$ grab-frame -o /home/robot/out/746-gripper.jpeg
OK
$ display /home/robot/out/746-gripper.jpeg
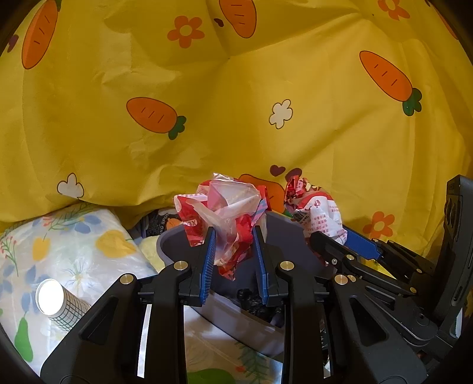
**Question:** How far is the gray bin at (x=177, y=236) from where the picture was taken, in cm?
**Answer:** 25.1 centimeters

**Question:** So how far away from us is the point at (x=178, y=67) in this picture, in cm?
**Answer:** 34.1 centimeters

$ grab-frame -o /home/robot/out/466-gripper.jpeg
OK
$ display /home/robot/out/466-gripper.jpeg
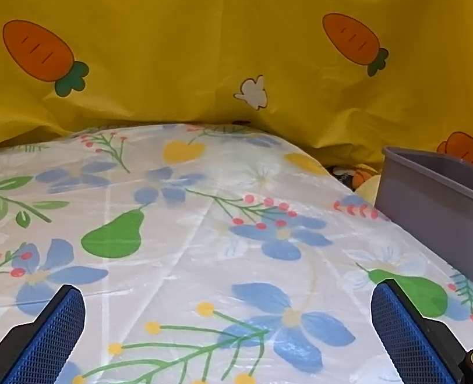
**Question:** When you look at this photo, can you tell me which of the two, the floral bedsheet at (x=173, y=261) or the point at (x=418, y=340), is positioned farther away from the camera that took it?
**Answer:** the floral bedsheet at (x=173, y=261)

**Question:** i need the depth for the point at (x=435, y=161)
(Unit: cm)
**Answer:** 51.1 centimeters

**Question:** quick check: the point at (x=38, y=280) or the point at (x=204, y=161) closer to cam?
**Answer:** the point at (x=38, y=280)

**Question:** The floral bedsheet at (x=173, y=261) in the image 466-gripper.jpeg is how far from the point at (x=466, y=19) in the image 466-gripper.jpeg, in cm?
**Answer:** 68.5 centimeters

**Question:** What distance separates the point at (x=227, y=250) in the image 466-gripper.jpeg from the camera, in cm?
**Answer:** 33.3 centimeters

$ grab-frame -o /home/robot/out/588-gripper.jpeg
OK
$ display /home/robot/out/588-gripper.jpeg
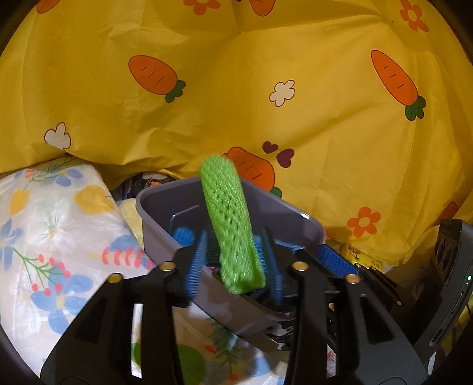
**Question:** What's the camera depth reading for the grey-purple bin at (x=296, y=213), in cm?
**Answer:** 32.0 centimeters

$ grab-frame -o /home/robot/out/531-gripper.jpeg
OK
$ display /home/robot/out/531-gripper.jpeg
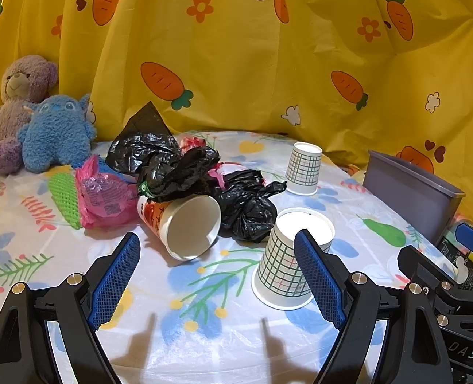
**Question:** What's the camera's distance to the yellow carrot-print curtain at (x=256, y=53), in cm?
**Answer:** 44.0 centimeters

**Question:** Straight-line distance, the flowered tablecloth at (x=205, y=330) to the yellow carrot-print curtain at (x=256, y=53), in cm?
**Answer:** 52.3 centimeters

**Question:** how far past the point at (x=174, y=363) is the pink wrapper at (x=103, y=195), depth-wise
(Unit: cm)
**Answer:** 7.1 centimeters

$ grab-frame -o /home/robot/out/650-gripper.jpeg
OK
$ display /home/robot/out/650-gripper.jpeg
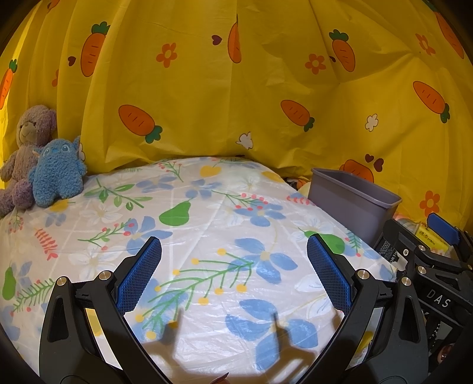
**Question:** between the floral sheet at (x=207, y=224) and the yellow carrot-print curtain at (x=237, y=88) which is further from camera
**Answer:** the yellow carrot-print curtain

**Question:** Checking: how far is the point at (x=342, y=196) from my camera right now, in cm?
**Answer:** 33.7 centimeters

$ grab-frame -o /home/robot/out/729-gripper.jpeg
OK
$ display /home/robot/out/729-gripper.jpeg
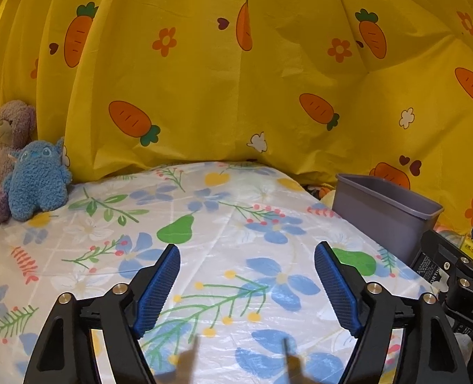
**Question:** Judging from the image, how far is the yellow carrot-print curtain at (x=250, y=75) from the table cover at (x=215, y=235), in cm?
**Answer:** 36.8 centimeters

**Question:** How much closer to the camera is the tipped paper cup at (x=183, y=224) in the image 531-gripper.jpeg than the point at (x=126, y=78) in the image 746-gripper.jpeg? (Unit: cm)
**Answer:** 8.1 centimeters

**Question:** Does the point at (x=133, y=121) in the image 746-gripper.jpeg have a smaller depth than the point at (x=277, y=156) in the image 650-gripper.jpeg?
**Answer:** yep

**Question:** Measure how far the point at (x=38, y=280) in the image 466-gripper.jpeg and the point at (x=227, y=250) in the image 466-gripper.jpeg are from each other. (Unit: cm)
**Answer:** 17.6 centimeters

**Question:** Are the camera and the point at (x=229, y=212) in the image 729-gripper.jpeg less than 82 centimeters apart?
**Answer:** yep

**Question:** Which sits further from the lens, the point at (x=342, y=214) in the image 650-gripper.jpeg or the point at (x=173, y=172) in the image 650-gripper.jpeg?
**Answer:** the point at (x=173, y=172) in the image 650-gripper.jpeg

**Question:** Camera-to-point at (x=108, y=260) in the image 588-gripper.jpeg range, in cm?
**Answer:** 18.1 centimeters

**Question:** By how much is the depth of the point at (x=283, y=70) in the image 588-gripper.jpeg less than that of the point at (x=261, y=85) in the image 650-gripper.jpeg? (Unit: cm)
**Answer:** 21.3 centimeters

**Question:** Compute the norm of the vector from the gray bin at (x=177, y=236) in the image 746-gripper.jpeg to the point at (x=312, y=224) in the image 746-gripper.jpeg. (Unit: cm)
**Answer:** 18.7 centimeters

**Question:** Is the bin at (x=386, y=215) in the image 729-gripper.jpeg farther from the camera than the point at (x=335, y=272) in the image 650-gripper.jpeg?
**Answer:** yep

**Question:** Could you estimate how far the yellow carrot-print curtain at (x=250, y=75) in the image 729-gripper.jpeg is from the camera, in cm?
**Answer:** 44.7 centimeters

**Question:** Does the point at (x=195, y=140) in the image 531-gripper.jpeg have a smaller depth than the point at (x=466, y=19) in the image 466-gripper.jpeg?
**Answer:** yep

